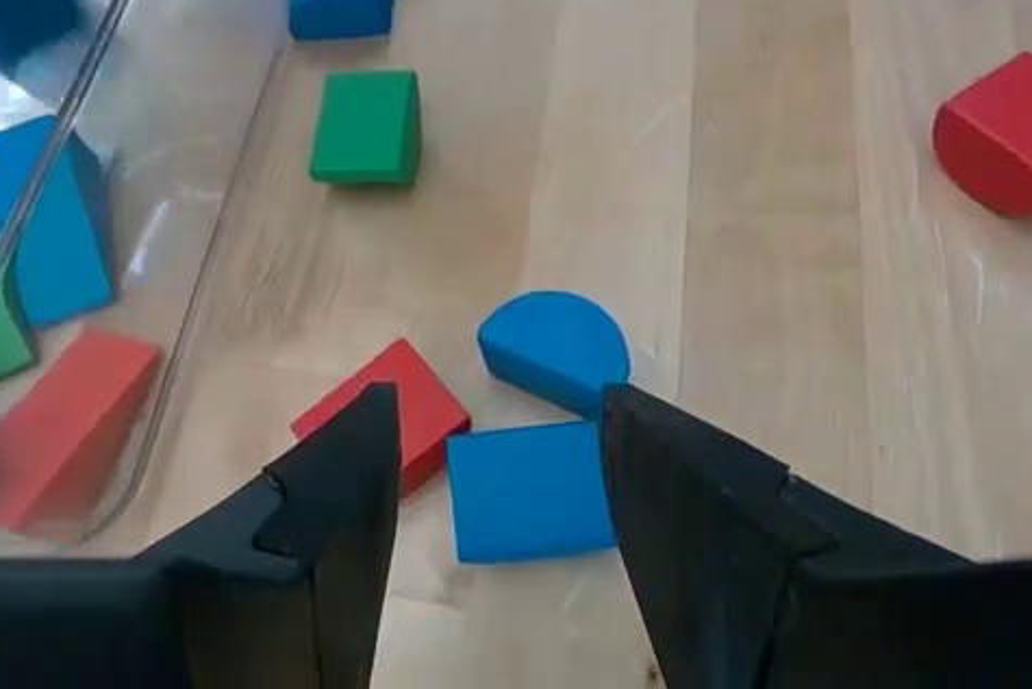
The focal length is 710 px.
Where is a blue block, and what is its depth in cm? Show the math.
Location: (529, 503)
Endpoints: (522, 429), (537, 557)
Apparent span = sqrt((537 - 522)^2 + (557 - 429)^2) = 129 px
Real span: about 2.9 cm
Depth = focal length * real span / apparent span = 710 * 2.9 / 129 = 16.0 cm
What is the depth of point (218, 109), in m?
0.258
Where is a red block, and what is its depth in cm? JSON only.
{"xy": [1026, 131], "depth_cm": 18.0}
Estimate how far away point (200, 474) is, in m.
0.202
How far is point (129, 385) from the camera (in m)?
0.209
